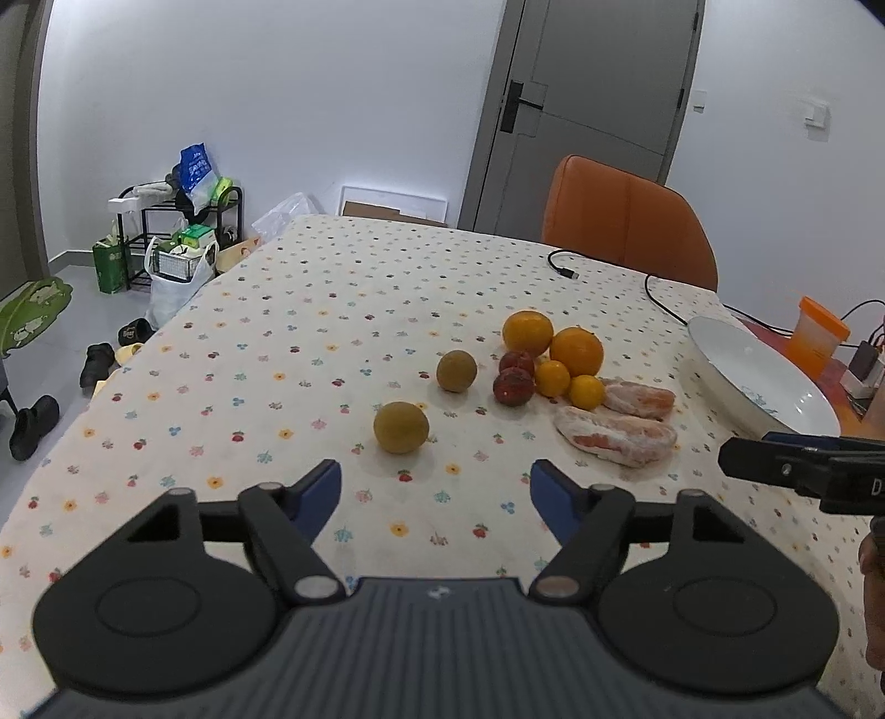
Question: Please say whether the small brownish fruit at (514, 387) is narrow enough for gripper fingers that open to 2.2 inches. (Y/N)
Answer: Y

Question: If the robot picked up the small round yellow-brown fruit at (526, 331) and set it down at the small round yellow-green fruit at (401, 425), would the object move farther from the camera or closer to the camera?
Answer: closer

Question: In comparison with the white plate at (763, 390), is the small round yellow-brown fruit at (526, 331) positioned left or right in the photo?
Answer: left

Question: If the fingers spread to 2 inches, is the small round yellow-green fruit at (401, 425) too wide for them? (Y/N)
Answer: N

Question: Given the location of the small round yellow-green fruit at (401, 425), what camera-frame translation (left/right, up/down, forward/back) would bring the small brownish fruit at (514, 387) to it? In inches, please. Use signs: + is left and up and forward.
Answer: (+2.6, -0.6, -2.1)

